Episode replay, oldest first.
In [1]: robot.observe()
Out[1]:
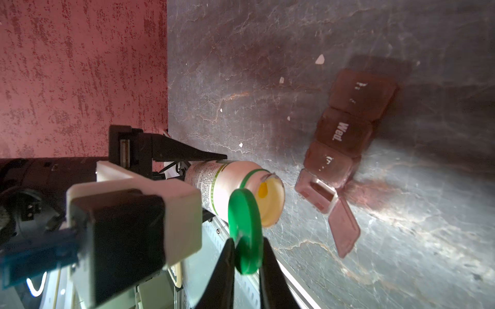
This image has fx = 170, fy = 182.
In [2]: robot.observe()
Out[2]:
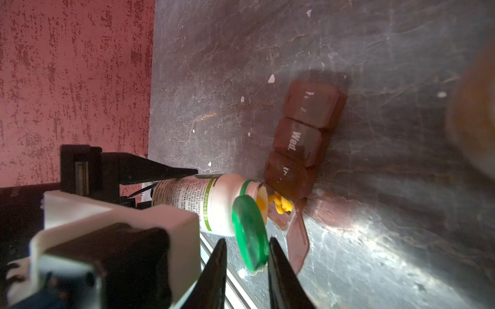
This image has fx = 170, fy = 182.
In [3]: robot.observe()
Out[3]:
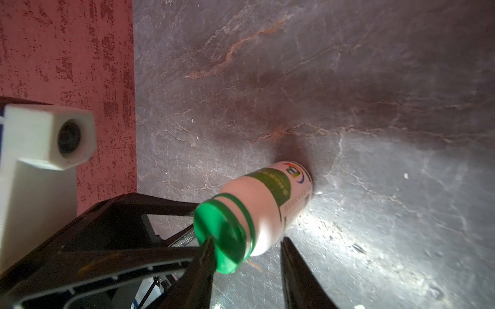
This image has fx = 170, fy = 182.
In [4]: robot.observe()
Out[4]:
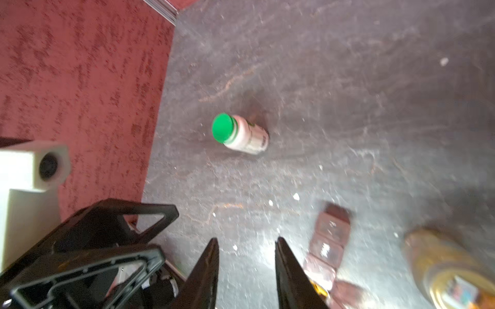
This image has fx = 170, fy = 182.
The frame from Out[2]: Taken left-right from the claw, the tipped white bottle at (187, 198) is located 1.8 inches to the left.
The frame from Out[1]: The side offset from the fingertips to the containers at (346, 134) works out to 3.2 inches to the right.
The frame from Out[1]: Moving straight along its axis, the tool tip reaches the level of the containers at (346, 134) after 2.6 inches.
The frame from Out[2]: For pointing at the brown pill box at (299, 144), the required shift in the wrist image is up.
